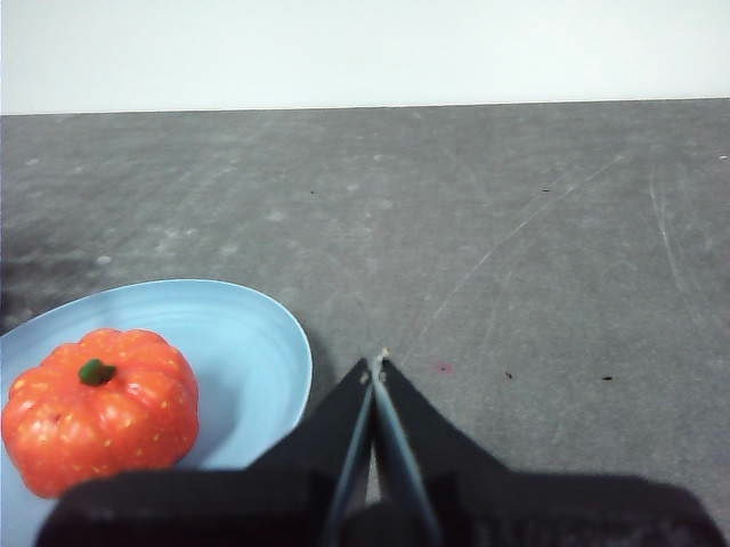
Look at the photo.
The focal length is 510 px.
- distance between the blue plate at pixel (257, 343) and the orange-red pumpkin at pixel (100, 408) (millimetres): 110
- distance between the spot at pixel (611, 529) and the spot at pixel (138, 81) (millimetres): 855
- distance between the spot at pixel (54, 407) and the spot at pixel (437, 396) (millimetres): 180
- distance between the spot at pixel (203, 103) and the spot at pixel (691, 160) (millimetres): 638
